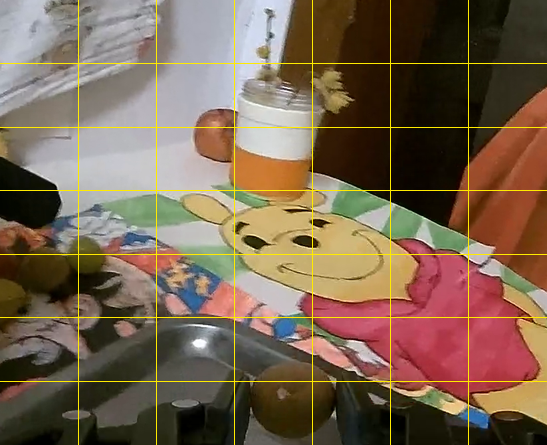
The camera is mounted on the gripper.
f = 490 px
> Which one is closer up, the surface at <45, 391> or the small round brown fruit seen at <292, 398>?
the small round brown fruit seen at <292, 398>
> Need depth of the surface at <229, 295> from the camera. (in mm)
310 millimetres
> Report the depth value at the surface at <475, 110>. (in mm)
638 millimetres
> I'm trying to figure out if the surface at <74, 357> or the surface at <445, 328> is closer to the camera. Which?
the surface at <74, 357>
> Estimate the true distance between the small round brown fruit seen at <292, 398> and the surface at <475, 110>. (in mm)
611 millimetres
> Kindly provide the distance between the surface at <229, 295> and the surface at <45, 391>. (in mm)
138 millimetres
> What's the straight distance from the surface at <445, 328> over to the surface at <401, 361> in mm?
62 millimetres
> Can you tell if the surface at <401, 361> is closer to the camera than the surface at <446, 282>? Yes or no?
yes
